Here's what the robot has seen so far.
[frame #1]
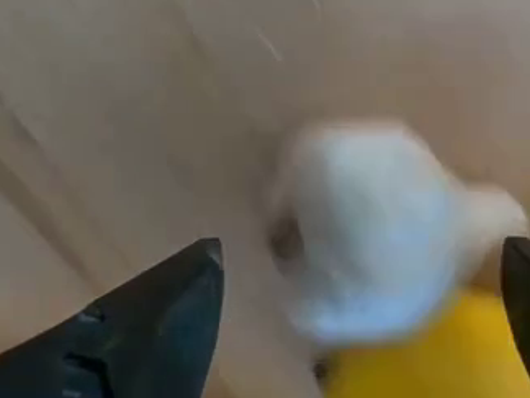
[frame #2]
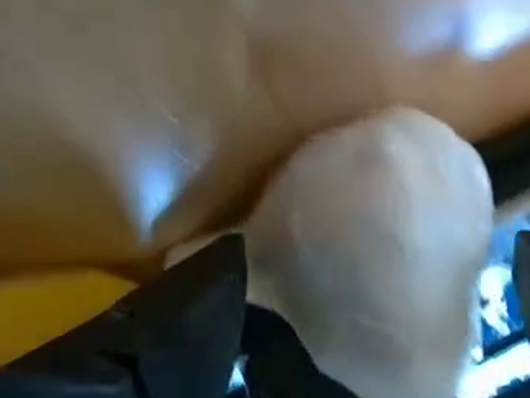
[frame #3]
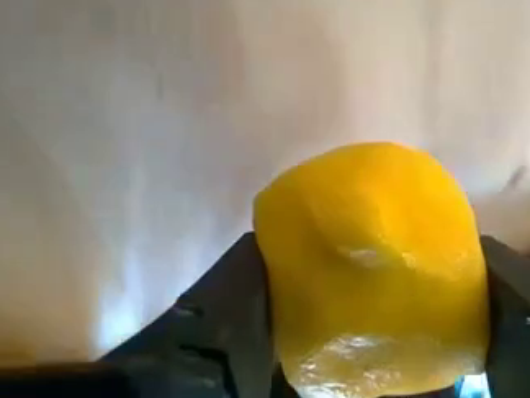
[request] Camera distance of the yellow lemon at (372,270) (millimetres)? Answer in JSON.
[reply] {"value_mm": 80}
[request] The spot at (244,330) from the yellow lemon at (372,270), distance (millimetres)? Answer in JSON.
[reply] {"value_mm": 22}
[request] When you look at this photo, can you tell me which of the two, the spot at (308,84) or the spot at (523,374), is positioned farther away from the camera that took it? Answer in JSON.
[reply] {"value": "spot at (308,84)"}
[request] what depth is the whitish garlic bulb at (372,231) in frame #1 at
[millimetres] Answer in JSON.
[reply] {"value_mm": 98}
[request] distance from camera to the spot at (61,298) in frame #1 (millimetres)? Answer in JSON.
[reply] {"value_mm": 152}
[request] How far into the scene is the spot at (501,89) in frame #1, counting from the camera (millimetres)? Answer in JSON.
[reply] {"value_mm": 121}
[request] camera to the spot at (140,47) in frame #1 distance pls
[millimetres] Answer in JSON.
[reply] {"value_mm": 123}
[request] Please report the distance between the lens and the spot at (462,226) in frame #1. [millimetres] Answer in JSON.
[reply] {"value_mm": 108}
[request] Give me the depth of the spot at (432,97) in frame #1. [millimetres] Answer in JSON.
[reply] {"value_mm": 123}
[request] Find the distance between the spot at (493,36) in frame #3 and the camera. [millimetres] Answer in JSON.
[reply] {"value_mm": 133}
